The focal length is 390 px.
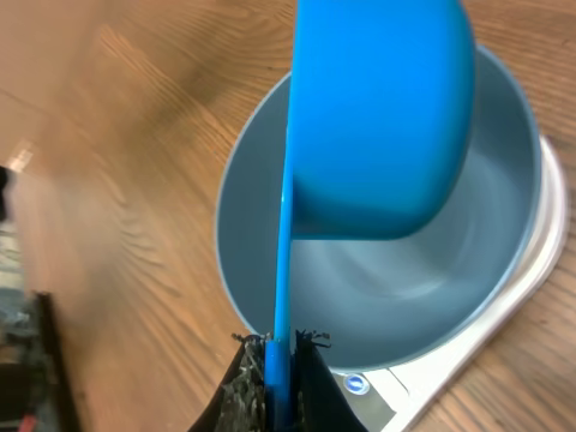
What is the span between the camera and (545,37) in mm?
245

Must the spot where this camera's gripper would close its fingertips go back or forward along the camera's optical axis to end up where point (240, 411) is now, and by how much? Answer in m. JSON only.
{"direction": "back", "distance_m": 0.035}

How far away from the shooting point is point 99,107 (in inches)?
26.20

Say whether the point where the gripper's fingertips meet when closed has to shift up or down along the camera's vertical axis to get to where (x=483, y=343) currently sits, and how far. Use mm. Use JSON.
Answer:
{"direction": "down", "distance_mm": 38}

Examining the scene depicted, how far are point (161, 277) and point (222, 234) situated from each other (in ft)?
0.739

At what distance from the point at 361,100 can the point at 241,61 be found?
380mm

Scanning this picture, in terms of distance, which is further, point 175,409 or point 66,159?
point 66,159

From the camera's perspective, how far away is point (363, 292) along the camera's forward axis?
23.7cm

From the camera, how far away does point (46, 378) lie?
18.41 inches

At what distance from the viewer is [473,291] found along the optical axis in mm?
188

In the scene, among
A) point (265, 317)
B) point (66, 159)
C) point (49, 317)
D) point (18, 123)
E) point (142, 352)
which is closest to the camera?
point (265, 317)

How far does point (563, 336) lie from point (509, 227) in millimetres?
69

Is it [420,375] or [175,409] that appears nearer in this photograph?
[420,375]

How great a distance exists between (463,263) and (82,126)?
68.9 cm

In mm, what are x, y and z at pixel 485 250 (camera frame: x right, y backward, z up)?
(101, -198, -17)

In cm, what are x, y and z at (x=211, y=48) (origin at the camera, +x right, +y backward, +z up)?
(-9.6, -49.0, 21.2)

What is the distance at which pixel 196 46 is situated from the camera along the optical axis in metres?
0.516

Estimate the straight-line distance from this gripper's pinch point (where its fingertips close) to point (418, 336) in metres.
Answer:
0.103

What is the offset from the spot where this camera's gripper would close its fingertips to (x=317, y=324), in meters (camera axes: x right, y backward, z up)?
(0.016, -0.125, -0.027)

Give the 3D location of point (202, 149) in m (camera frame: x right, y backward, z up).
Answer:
(-0.097, -0.439, 0.075)

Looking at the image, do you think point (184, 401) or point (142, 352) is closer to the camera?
point (184, 401)

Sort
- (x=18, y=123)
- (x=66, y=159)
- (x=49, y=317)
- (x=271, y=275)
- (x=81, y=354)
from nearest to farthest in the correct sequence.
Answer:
(x=271, y=275), (x=81, y=354), (x=49, y=317), (x=66, y=159), (x=18, y=123)

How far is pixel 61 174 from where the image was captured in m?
0.685

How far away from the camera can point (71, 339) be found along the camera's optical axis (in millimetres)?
508

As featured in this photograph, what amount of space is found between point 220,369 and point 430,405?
0.180 m

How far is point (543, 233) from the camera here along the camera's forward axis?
0.625 ft

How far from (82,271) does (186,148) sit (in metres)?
0.242
